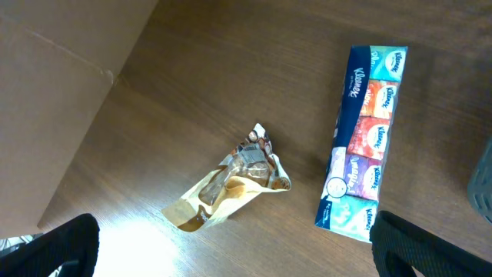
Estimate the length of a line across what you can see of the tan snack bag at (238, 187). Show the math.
Actual size ≈ 17.7 cm
Opposite edges: (191, 231), (275, 154)
Size in the image = √((275 − 191)² + (231 − 154)²) = 114 px
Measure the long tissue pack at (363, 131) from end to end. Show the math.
Actual size ≈ 26.4 cm
Opposite edges: (342, 234), (381, 46)
Size in the image = √((381 − 342)² + (234 − 46)²) = 192 px
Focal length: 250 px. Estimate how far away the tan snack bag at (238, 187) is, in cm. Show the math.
Depth = focal length × actual size ÷ size in the image = 250 × 17.7 ÷ 114 = 38.8 cm
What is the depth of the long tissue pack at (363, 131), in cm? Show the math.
Depth = focal length × actual size ÷ size in the image = 250 × 26.4 ÷ 192 = 34.4 cm
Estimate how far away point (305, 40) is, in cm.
44.8
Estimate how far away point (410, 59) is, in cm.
38.5
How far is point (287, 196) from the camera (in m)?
0.405
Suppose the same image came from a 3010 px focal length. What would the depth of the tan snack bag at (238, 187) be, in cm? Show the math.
Depth = focal length × actual size ÷ size in the image = 3010 × 17.7 ÷ 114 = 467.3 cm
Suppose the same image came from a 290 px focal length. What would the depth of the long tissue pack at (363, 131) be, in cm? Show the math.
Depth = focal length × actual size ÷ size in the image = 290 × 26.4 ÷ 192 = 39.9 cm
